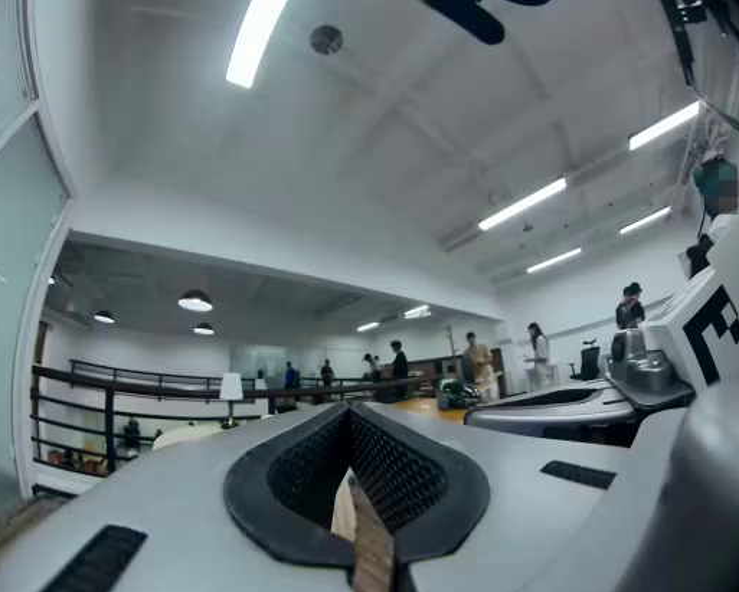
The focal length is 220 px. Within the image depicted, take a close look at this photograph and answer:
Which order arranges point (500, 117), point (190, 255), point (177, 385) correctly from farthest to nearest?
point (177, 385)
point (500, 117)
point (190, 255)

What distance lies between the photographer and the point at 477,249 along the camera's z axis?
453.7cm

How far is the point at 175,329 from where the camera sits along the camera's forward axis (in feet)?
14.181

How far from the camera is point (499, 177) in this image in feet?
9.379

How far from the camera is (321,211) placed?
267.6cm

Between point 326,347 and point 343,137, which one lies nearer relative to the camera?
point 343,137

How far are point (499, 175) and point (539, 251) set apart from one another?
8.280 ft

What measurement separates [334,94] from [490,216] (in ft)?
7.526

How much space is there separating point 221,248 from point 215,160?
1.233 metres

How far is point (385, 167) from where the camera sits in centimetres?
271.8

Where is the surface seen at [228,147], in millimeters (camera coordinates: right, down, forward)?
(-1640, -1806, 1987)

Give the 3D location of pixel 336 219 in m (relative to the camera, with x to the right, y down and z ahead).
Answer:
(-0.426, -1.018, 2.778)

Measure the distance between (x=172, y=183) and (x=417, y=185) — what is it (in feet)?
10.133

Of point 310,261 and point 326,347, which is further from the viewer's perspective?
point 326,347

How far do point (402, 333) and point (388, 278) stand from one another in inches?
160.10

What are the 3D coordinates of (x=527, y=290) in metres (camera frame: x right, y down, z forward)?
(4.212, -0.155, 5.234)

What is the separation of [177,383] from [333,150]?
6385mm

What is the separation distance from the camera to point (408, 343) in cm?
656.3

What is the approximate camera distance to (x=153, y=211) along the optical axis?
133.9 cm

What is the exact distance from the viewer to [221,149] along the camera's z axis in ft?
6.363

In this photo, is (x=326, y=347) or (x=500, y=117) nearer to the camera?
(x=500, y=117)

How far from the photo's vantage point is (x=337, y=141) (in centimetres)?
227.9

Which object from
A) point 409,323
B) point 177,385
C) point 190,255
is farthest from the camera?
point 409,323
